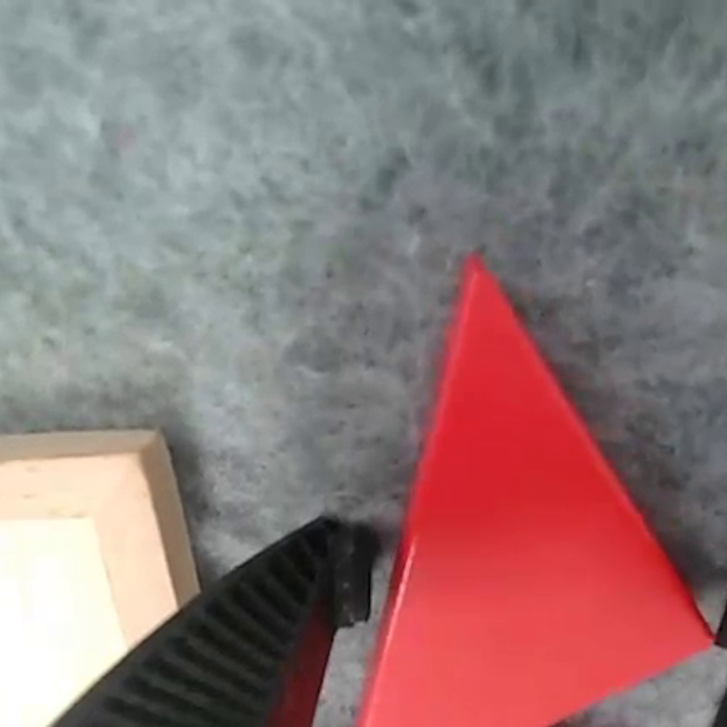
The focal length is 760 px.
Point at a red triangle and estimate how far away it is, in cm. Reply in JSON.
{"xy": [536, 601], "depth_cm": 10.9}
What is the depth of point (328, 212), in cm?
9.7
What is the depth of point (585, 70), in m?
0.089
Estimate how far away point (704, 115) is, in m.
0.090
